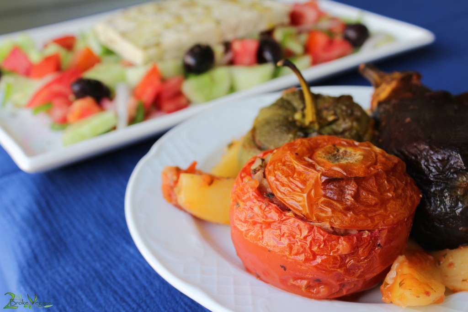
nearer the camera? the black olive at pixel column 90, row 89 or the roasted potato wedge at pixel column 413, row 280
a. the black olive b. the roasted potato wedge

b.

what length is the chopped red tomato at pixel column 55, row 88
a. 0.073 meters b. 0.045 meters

b.

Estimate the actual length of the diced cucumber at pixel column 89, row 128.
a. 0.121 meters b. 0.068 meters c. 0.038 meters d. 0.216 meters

c.

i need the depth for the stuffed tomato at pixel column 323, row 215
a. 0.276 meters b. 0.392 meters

a.

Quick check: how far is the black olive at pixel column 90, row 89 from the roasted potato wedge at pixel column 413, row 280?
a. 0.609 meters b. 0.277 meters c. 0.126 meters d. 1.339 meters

b.

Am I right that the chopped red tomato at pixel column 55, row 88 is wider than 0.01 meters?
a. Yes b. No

a.

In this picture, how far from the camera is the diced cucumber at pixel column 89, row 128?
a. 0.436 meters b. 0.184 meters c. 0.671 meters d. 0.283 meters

a.

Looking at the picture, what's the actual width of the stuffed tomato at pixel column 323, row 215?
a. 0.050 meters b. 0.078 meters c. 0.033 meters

b.

